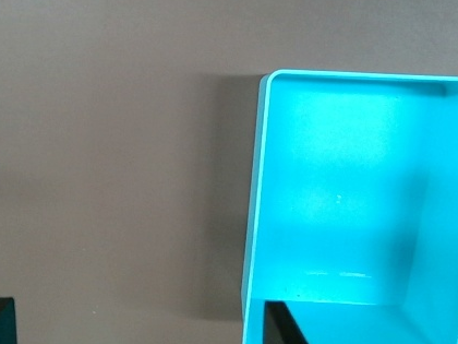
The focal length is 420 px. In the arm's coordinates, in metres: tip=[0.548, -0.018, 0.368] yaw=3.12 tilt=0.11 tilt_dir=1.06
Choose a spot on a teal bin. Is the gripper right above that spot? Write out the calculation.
Teal bin: at (376, 176)
Spot straight below the gripper: (175, 140)
Offset right in the image ≈ 0.249 m
Offset up in the image ≈ -0.045 m
Image right, in the arm's axes = (cos(yaw), sin(yaw)) = (cos(3.12), sin(3.12)) = (-1.000, 0.022)
Image up, in the arm's axes = (-sin(yaw), cos(yaw)) = (-0.022, -1.000)
Move = offset right × image right + offset up × image up = 0.249 × (-1.000, 0.022) + (-0.045) × (-0.022, -1.000) = (-0.248, 0.050) m
Target = tip + move = (0.548, -0.018) + (-0.248, 0.050) = (0.300, 0.032) m
Distance to move = √((-0.248)² + 0.050²) = 0.253 m
Lined up (within 0.02 m)? 0.253 ≥ 0.02, so no
